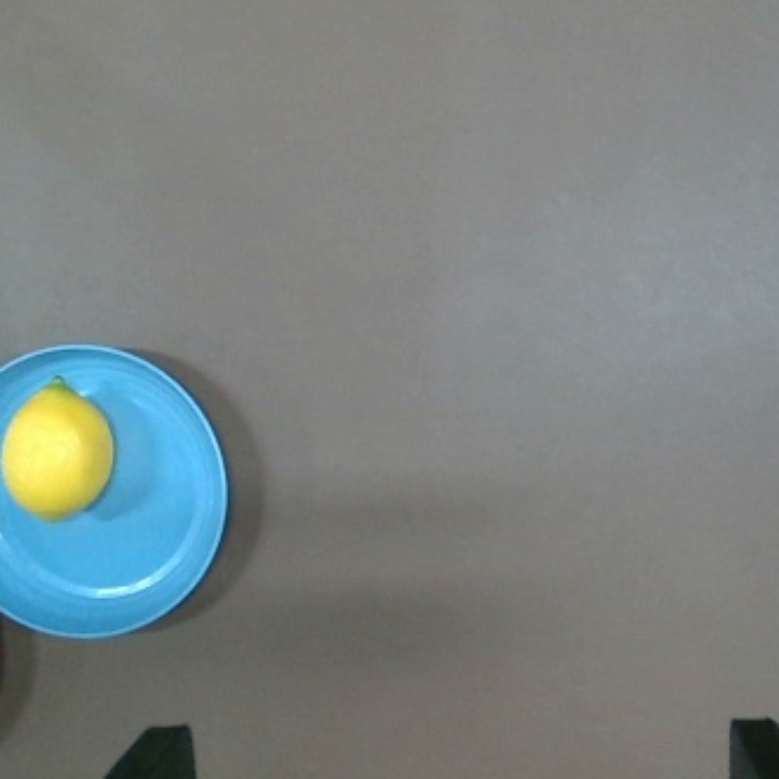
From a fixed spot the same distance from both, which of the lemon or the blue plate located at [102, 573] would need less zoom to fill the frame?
The blue plate.
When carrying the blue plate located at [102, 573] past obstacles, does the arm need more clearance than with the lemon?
Yes.
